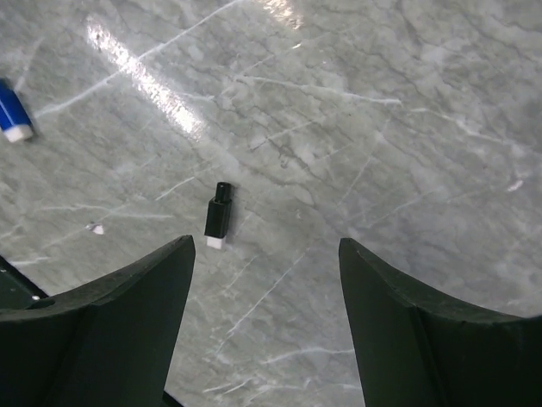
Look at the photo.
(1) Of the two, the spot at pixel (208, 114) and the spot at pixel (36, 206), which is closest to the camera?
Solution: spot at pixel (208, 114)
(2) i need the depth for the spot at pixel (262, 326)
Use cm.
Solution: 23.7
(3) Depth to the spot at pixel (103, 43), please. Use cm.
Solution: 19.8
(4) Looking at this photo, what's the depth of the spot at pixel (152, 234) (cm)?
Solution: 22.8
